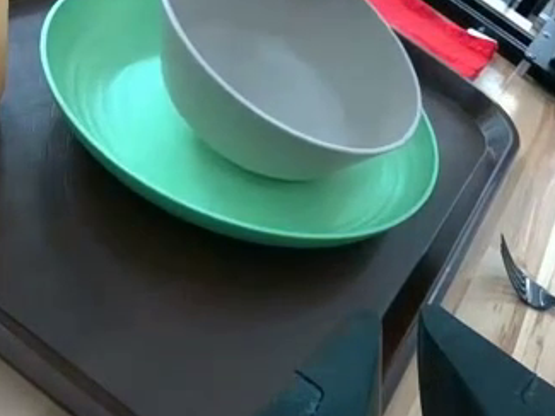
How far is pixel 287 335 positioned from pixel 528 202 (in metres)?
0.282

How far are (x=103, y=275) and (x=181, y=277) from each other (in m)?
0.037

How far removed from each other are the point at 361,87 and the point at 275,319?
173 mm

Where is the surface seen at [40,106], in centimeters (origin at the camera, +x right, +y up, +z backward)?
(-13.6, 5.8, -34.5)

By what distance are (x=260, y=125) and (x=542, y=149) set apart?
37.6 cm

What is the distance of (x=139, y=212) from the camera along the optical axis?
1.030ft

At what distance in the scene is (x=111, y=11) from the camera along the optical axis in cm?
37.9

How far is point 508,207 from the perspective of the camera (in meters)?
0.443

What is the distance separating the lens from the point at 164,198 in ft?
0.921

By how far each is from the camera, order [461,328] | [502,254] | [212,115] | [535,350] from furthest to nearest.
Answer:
[502,254], [535,350], [212,115], [461,328]

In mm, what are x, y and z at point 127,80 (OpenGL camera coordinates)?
(-93, 80, -371)

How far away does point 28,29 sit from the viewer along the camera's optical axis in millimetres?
390

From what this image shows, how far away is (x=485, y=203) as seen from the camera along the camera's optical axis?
41.2 cm

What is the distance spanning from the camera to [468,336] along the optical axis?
3.34 inches

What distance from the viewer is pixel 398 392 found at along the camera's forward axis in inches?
11.33

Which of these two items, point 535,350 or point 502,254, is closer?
point 535,350

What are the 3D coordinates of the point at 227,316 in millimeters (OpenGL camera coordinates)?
(-24, -55, -285)

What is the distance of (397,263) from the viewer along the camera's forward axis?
0.350 m

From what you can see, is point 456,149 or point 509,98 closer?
point 456,149

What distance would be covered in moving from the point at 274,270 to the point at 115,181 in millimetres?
101

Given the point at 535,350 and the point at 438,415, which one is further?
the point at 535,350

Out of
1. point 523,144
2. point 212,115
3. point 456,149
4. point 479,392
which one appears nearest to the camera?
point 479,392

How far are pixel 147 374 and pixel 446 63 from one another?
40.9 centimetres
